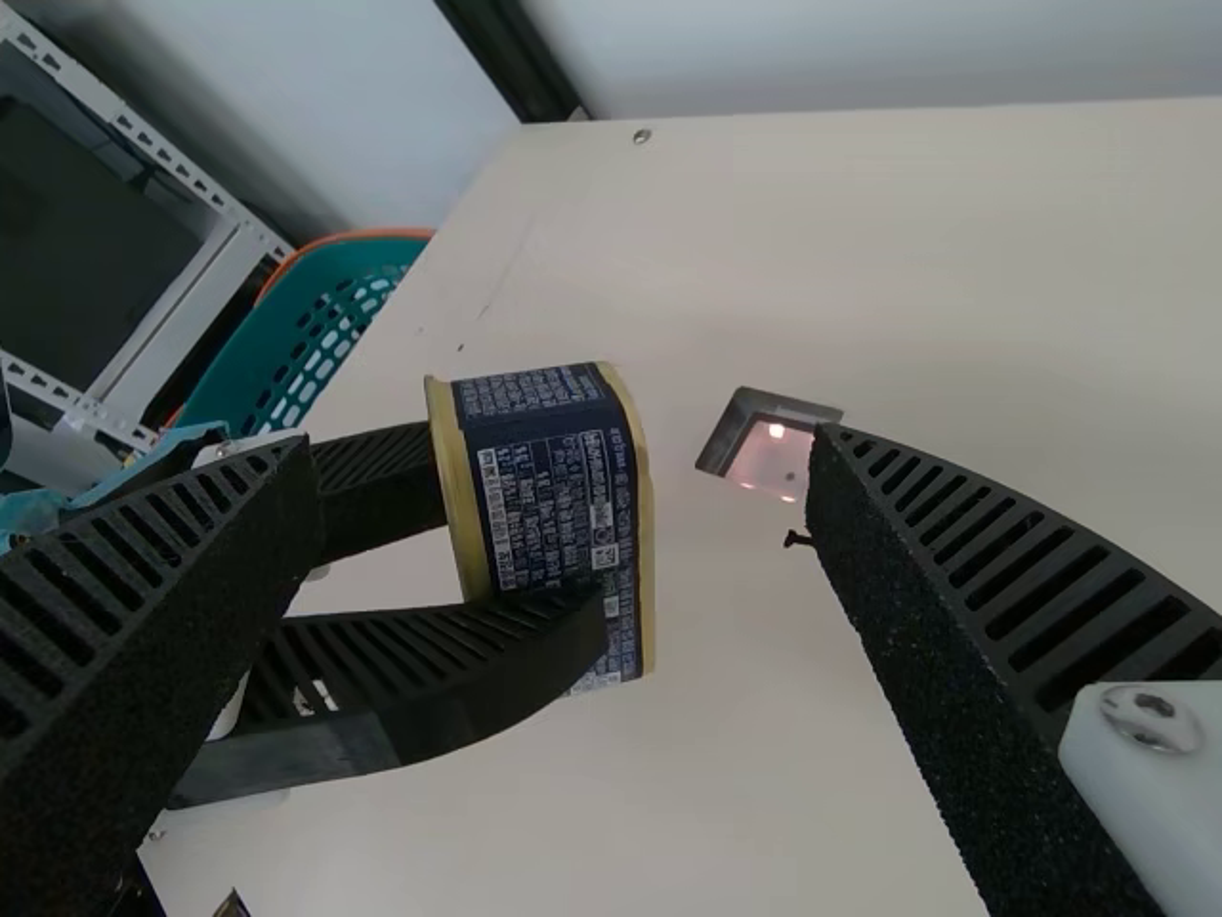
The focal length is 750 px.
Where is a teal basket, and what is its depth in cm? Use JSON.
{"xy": [308, 323], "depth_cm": 88.0}
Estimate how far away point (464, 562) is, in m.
0.18
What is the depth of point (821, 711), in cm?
29.4
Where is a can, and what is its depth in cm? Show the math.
Pixel: (541, 453)
Edges: (453, 540), (651, 513)
Size in pixels = √((651 − 453)² + (540 − 513)²) = 200 px
True size ≈ 4.8 cm
Depth = focal length × true size / size in pixels = 750 × 4.8 / 200 = 18.0 cm
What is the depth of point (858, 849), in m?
0.27
